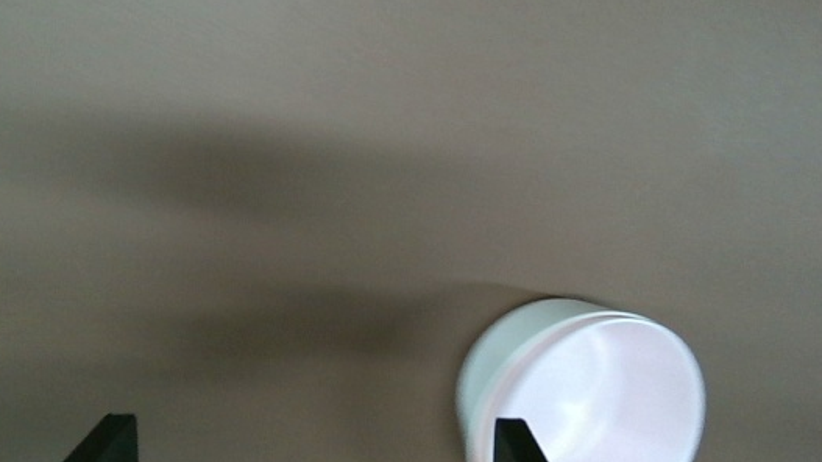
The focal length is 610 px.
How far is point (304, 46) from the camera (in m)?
0.255
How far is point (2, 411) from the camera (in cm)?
26.8
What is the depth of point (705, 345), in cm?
34.7
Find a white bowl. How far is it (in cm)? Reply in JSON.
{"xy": [605, 384], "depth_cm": 32.1}
